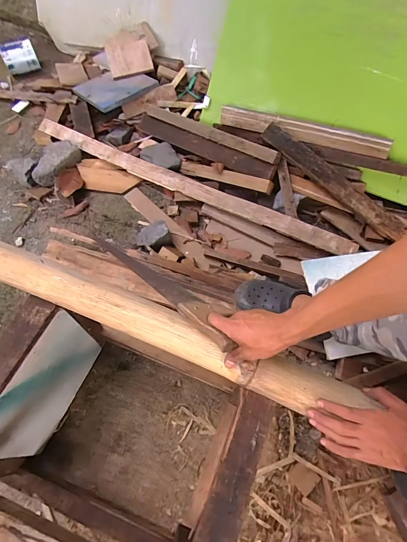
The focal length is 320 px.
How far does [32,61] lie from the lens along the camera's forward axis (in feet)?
4.17

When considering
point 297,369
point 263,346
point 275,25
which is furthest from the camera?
point 275,25

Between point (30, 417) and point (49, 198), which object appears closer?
point (30, 417)

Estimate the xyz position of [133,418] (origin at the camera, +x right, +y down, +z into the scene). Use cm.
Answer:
(-18.7, 39.2, 84.3)

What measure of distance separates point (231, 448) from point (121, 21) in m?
1.49

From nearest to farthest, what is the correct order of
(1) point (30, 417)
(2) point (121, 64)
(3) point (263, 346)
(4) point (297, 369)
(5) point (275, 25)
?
(3) point (263, 346) → (4) point (297, 369) → (1) point (30, 417) → (5) point (275, 25) → (2) point (121, 64)

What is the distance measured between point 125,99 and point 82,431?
106.7cm

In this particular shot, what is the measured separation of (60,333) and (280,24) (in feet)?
3.79

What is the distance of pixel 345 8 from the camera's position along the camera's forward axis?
917 mm

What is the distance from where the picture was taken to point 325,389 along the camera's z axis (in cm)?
51.7

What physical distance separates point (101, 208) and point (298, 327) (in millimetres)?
884

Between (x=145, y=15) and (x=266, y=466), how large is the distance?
1.55m

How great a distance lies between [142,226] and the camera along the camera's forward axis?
42.65 inches

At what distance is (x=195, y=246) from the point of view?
1052mm

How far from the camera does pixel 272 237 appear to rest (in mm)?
1031

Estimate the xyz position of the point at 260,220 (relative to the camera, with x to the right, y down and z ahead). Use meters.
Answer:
(0.179, -0.159, 1.003)

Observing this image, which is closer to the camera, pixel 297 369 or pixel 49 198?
pixel 297 369

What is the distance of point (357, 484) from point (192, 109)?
130.9cm

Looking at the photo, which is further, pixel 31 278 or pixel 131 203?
pixel 131 203

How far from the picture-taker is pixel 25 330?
1.855ft

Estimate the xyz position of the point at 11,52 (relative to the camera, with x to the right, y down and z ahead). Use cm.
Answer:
(-74.6, -84.6, 123.0)

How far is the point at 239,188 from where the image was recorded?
3.419ft

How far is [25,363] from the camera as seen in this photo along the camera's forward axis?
0.57m
